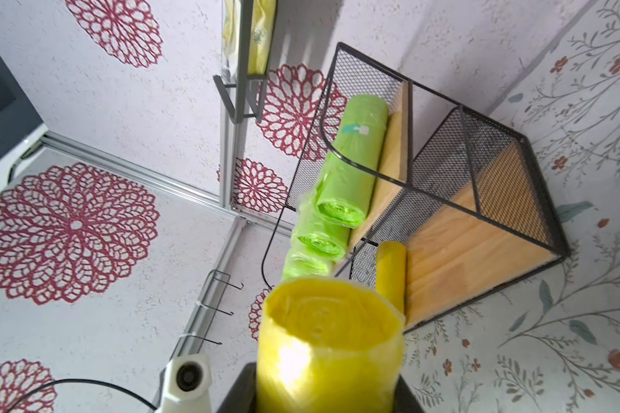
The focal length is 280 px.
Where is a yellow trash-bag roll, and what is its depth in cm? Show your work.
Position in the image: (331, 327)
Edge pixels: (257, 374), (396, 381)
Apparent span = √((396 − 257)² + (381 − 374)²) = 139 px
Actual span ≈ 3.7 cm
Distance = focal length × actual span / apparent span = 280 × 3.7 / 139 = 7.5 cm
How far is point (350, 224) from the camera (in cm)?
29.4
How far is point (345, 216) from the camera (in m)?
0.289
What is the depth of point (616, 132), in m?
0.240
